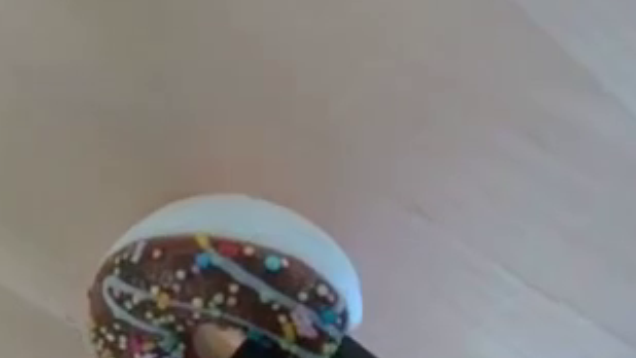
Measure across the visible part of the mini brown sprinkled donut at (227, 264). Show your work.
True size ≈ 3.8 cm
Opposite edges: (98, 278), (328, 355)
Size in pixels = √((328 − 98)² + (355 − 278)²) = 243 px
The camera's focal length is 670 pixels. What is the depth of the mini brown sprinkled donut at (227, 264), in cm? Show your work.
Depth = focal length × true size / size in pixels = 670 × 3.8 / 243 = 10.5 cm
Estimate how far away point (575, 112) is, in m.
0.120
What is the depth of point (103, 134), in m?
0.114
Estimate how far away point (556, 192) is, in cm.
12.5
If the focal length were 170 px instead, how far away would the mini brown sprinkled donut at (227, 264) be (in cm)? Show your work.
Depth = focal length × true size / size in pixels = 170 × 3.8 / 243 = 2.7 cm
